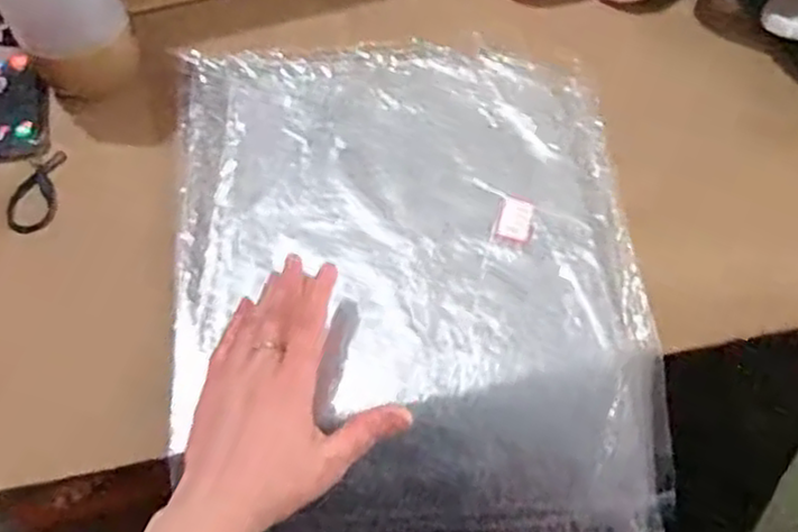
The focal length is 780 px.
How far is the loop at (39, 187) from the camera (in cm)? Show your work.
Edge pixels: (50, 152), (36, 233)
Actual span ≈ 6.2 cm
Span in the image = √((50 - 36)² + (233 - 152)²) = 82 px
Depth = focal length · actual span / span in the image = 780 · 6.2 / 82 = 59.0 cm
